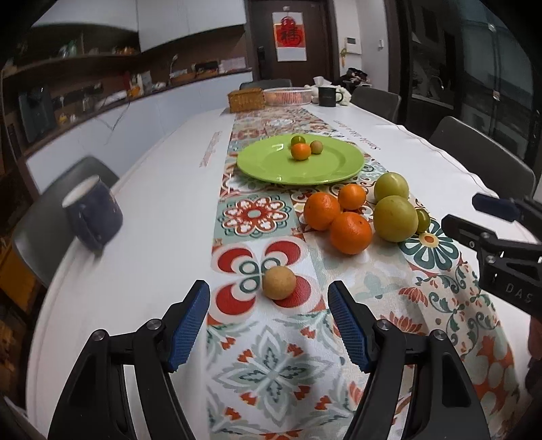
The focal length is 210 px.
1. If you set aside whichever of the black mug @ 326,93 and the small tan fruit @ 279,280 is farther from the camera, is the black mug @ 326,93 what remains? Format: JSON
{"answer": "no"}
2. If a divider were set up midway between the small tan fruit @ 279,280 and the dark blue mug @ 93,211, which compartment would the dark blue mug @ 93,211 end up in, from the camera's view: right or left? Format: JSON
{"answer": "left"}
